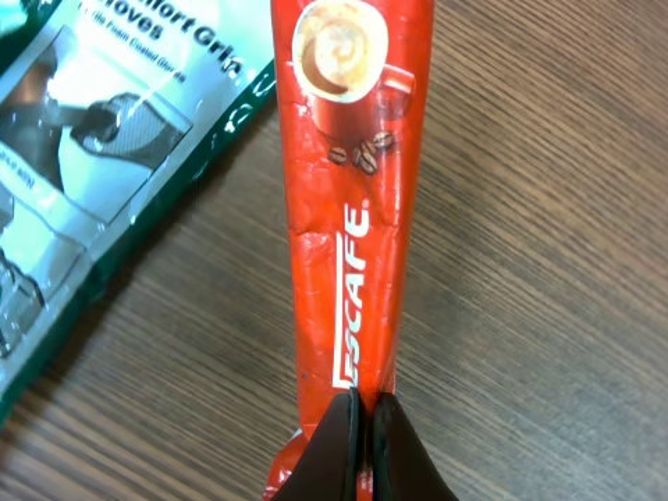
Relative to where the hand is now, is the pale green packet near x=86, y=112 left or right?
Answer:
I'm going with left.
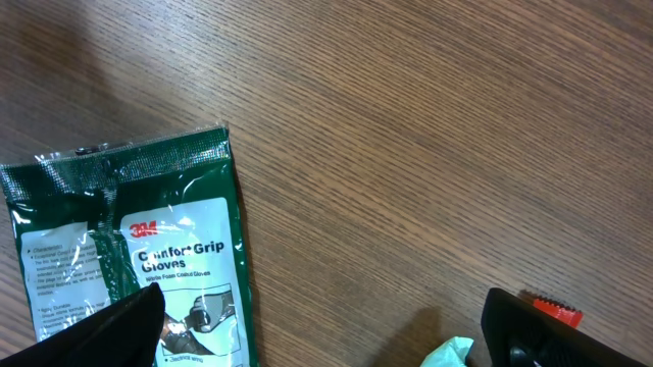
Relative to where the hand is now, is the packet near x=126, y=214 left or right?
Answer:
I'm going with left.
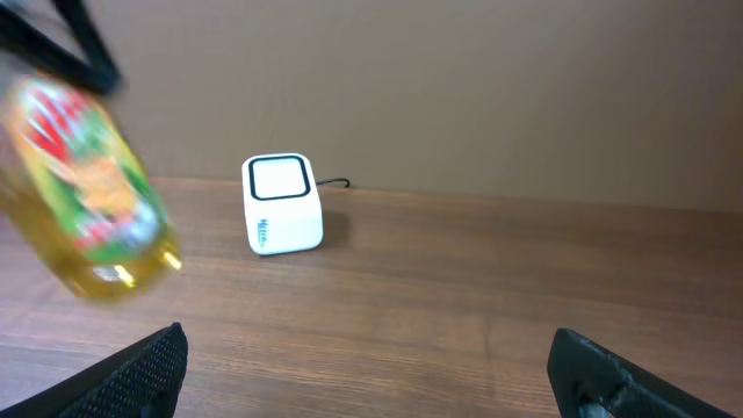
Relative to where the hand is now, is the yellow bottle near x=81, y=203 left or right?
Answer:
I'm going with left.
